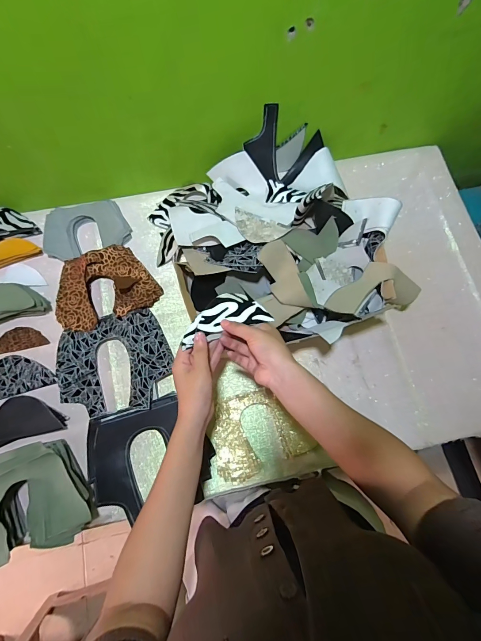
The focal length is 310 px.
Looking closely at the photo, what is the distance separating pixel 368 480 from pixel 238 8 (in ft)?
2.039

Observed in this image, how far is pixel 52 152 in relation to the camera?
1.711 feet

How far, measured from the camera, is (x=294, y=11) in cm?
41.7

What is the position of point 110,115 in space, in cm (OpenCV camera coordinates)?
(-20.7, -32.7, 49.5)

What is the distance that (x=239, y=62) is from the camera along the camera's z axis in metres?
0.470

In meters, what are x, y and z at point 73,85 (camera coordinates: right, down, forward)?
(-0.238, -0.334, 0.443)

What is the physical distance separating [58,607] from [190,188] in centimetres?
134.9

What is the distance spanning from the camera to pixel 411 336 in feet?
1.961

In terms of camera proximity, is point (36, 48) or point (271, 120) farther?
point (271, 120)

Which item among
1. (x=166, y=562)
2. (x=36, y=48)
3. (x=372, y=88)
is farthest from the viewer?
(x=372, y=88)

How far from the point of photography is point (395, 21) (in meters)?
0.445

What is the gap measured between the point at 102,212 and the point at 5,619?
1.362 m

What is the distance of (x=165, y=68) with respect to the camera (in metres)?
0.466

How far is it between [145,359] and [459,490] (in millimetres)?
1253

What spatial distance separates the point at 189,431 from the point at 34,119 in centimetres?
51.3

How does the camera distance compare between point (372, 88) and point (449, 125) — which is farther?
point (449, 125)

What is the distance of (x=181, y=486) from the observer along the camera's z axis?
1.192 ft

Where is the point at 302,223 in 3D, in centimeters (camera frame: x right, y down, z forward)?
(11.3, -17.6, 56.4)

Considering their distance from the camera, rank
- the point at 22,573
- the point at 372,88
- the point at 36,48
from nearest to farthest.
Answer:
the point at 36,48 → the point at 372,88 → the point at 22,573

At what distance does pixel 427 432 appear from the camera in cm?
54.1

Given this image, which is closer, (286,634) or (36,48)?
(286,634)

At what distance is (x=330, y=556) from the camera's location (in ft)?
0.777

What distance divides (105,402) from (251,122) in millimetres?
555
